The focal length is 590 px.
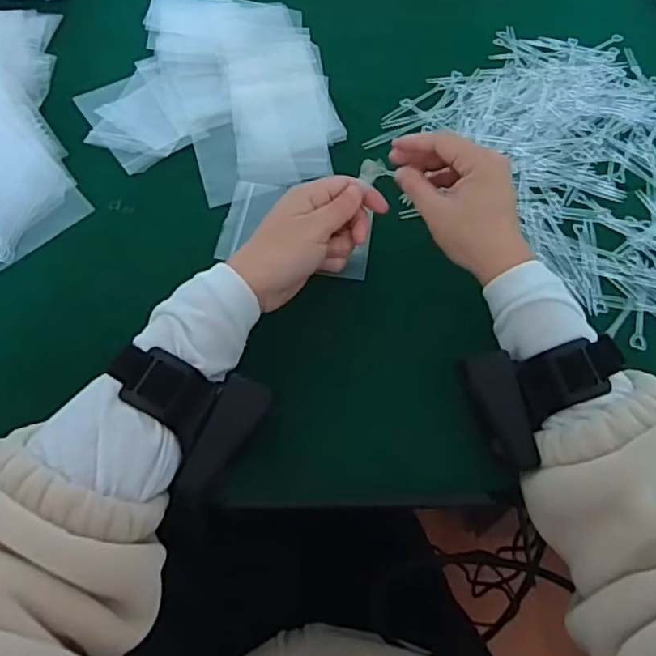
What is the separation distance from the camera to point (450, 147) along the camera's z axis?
38.4 cm

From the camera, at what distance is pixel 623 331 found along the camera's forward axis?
443 millimetres

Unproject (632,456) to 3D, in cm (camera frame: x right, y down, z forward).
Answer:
(16.8, 6.5, 33.0)

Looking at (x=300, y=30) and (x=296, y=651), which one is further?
(x=300, y=30)

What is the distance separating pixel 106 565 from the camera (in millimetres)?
344

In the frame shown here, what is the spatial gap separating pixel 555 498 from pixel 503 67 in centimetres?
42.2

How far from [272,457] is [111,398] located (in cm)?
19.3

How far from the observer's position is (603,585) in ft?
1.14

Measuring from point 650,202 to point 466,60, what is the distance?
240 millimetres

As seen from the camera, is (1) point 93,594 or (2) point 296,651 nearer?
(1) point 93,594

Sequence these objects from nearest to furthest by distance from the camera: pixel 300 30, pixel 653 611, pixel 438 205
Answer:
1. pixel 653 611
2. pixel 438 205
3. pixel 300 30

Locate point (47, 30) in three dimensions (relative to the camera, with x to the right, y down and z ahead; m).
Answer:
(-0.290, -0.313, 0.581)

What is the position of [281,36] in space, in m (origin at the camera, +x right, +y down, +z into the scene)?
(-0.048, -0.305, 0.563)

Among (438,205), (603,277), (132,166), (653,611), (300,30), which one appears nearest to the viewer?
(653,611)

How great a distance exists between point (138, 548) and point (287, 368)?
0.21 m

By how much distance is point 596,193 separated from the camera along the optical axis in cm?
49.2

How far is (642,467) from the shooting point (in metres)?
0.33

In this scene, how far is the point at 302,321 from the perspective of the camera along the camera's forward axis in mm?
536

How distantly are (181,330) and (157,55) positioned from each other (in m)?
0.34

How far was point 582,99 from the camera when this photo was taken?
53.1cm

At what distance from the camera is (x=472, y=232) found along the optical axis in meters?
0.39

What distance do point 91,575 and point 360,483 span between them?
0.778ft

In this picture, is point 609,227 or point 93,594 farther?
point 609,227
